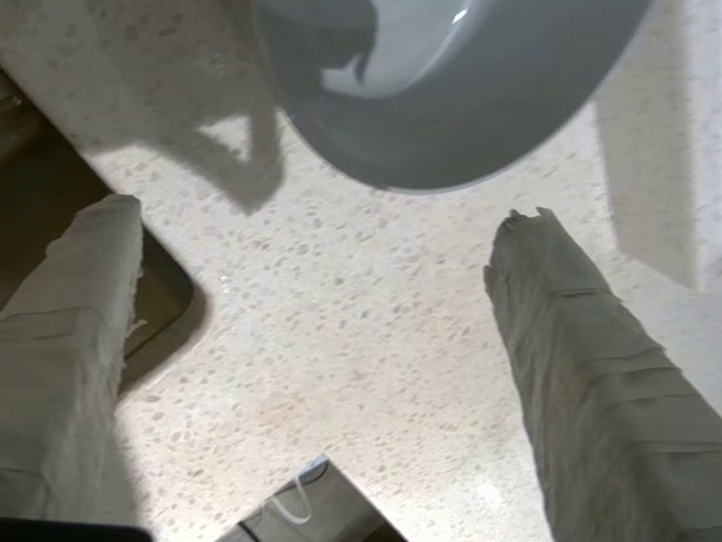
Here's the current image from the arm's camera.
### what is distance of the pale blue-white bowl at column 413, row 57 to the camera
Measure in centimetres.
20.6 centimetres

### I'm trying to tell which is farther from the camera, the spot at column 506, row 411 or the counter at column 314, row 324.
The spot at column 506, row 411

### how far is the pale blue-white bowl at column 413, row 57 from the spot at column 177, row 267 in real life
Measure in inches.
4.0 inches

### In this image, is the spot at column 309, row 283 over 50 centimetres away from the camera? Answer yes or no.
No

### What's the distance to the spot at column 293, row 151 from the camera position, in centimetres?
20.7 centimetres

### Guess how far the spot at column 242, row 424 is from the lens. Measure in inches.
9.8 inches

